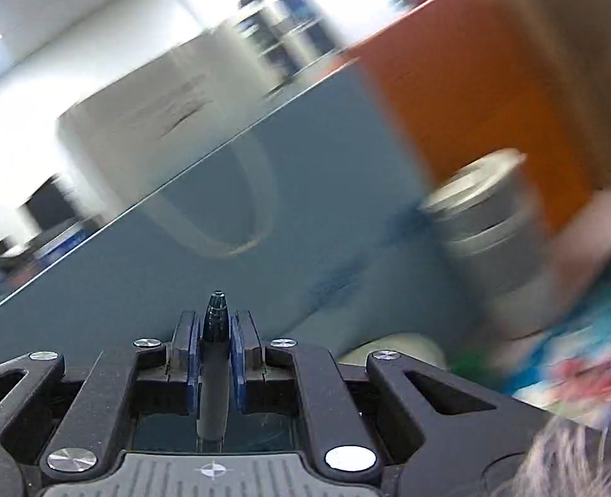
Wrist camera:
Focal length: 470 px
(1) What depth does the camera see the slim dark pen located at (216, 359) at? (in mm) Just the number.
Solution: 113
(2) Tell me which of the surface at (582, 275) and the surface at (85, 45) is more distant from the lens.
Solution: surface at (85, 45)
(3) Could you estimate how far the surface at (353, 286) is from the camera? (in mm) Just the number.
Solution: 381
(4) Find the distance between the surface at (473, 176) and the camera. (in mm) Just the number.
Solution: 364
